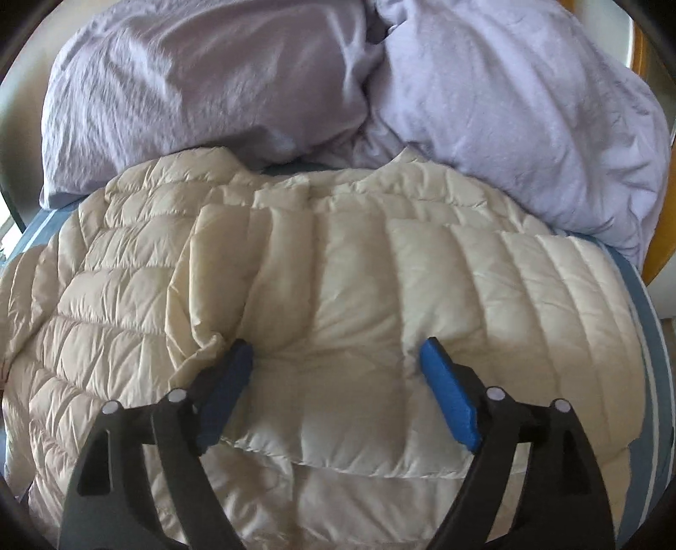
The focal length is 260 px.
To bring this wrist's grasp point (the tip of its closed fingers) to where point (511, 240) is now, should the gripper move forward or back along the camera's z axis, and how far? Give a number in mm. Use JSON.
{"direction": "forward", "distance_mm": 24}

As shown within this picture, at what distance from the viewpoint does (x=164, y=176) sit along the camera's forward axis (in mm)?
171

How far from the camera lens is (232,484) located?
0.234 feet

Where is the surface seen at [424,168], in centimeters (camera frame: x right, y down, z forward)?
(7.1, -8.8, 19.2)

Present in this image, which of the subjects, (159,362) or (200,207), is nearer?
(159,362)

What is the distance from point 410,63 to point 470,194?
13.3cm

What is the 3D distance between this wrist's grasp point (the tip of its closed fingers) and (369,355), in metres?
0.03

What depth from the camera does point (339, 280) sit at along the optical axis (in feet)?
0.41

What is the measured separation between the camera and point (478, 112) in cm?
17.2

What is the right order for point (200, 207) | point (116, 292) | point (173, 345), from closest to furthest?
1. point (173, 345)
2. point (116, 292)
3. point (200, 207)

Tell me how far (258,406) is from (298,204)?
0.385 feet

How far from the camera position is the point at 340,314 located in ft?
0.38

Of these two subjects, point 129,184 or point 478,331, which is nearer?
point 478,331

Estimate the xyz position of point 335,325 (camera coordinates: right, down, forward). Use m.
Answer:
(-0.001, 0.022, 0.113)

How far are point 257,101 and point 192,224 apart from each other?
0.14 meters

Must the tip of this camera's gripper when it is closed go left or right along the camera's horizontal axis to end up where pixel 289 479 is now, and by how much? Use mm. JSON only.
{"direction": "left", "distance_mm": 20}

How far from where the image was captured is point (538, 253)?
5.71 inches

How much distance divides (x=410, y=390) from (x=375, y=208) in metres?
0.11

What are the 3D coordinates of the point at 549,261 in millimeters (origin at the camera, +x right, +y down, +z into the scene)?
(150, -11, 140)

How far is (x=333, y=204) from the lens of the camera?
16.3 cm

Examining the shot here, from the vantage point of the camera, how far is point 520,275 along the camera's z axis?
13.4 cm

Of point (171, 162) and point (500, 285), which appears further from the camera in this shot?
point (171, 162)

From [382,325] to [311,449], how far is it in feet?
0.20

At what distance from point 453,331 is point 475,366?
2.0 cm

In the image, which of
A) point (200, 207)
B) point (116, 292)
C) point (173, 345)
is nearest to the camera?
point (173, 345)

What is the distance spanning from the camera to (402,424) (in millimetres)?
89

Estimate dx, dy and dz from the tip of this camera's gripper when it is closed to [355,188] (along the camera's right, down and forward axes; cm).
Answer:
(1.1, -9.9, 4.7)
